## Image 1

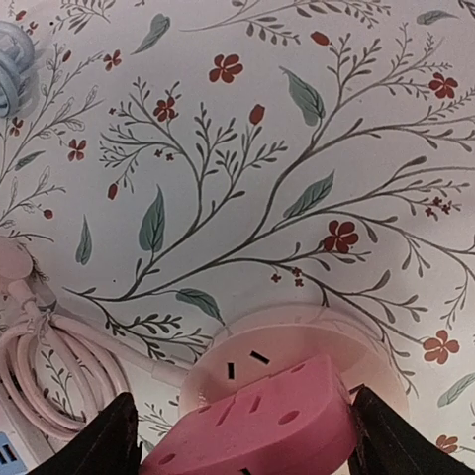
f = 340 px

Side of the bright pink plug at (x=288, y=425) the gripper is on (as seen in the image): left
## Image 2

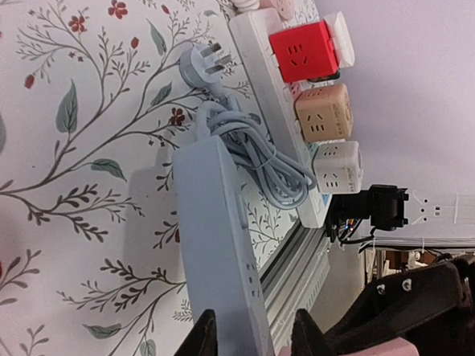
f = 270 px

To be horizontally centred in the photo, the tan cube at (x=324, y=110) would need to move left.
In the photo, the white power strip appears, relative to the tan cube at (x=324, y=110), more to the left.
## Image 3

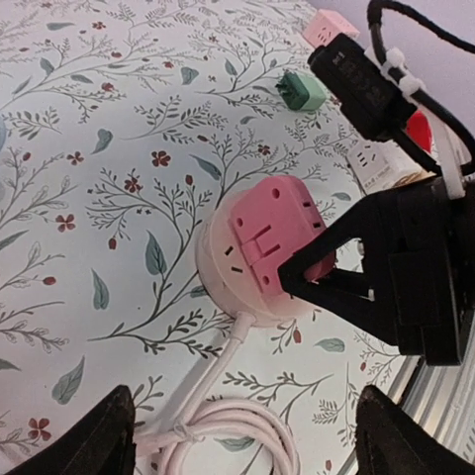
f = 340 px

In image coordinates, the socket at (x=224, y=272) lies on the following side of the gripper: left.
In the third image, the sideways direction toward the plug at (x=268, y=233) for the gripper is right.
